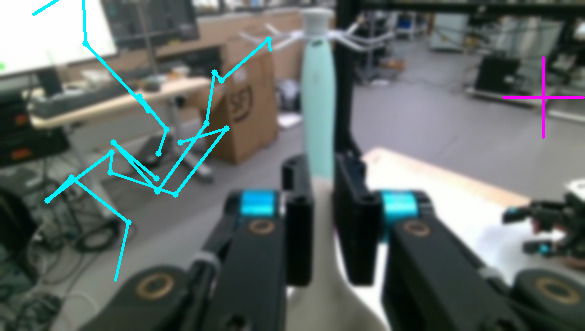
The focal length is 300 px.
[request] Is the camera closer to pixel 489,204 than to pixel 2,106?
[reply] yes
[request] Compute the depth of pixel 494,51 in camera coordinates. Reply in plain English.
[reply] I'd estimate 3.10 m.
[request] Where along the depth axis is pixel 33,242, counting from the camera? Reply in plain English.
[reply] It's roughly 1.37 m from the lens.
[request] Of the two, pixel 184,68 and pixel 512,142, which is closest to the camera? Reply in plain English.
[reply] Pixel 184,68 is closer to the camera.
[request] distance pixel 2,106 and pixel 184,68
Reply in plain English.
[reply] roughly 1.24 m
